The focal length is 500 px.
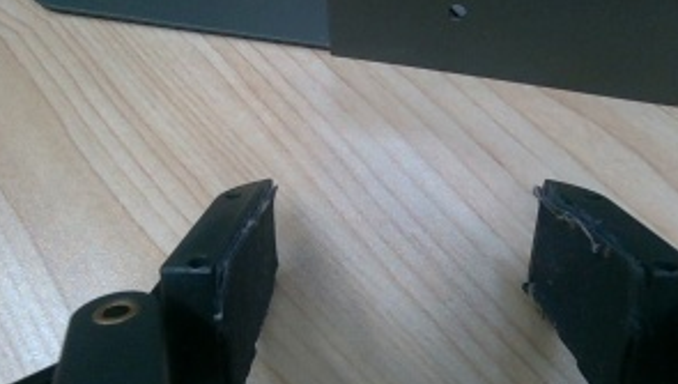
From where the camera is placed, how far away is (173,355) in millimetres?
66

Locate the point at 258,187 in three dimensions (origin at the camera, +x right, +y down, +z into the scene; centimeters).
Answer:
(-1.4, -0.1, 8.9)

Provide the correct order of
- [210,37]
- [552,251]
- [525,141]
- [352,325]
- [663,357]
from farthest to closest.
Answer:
[210,37], [525,141], [352,325], [552,251], [663,357]

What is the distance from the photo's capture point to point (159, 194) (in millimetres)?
121

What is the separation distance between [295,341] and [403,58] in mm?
80

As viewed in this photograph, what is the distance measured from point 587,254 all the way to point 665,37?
0.072 meters

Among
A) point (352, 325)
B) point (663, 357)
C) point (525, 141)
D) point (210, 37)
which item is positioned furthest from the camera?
point (210, 37)

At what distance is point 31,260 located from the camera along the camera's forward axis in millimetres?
114

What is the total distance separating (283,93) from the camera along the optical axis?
13.6cm

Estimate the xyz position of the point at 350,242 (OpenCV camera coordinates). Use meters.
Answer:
(0.003, 0.011, 0.113)

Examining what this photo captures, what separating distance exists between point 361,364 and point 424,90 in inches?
2.89

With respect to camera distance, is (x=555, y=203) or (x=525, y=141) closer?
(x=555, y=203)

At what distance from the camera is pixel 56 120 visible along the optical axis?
5.29 inches

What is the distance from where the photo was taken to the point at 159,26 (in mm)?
151

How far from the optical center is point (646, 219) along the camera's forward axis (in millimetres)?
112

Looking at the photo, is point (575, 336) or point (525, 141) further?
point (525, 141)

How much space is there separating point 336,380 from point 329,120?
0.065 metres

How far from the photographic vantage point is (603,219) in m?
0.073

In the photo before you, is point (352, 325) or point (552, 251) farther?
point (352, 325)

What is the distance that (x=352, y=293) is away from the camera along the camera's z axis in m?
0.107

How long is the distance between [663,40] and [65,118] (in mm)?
150

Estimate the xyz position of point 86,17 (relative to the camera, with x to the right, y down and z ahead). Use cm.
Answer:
(-7.7, -5.3, 15.5)

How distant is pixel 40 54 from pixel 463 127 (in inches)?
4.83
